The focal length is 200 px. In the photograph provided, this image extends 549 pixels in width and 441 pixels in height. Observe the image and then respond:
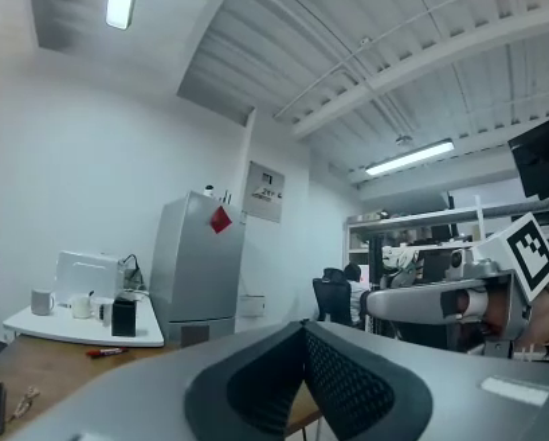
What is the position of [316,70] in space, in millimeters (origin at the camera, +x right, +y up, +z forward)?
(370, 1491, 1718)

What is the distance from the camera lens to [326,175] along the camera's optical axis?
3.27 m

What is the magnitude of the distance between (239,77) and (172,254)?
187.6cm

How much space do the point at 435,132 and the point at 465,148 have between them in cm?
62.1

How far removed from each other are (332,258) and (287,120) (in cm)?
213.5

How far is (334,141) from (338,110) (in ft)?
2.85

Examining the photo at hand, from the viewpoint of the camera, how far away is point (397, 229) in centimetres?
297.6

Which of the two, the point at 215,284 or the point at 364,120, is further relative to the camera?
the point at 364,120

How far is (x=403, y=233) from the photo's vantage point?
265.9 cm

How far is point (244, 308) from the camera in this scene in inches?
73.07

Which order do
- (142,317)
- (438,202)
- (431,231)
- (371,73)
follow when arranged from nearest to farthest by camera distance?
(142,317) → (371,73) → (431,231) → (438,202)

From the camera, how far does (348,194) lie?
3.59 metres

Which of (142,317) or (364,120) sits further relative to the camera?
(364,120)

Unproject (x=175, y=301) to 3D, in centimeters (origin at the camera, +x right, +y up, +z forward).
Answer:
(-62.8, -49.8, 117.2)

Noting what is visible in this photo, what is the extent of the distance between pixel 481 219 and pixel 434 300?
270.4 centimetres

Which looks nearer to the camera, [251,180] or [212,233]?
[212,233]

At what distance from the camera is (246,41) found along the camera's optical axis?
1.50 meters

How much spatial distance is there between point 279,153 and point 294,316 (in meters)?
1.95

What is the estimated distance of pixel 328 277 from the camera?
2.05 meters

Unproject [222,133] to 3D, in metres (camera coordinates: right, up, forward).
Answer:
(-0.618, 0.995, 2.246)

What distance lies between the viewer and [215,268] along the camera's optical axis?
4.599 ft

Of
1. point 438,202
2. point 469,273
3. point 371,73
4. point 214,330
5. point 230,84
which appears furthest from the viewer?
point 438,202

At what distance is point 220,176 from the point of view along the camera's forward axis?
2178 mm
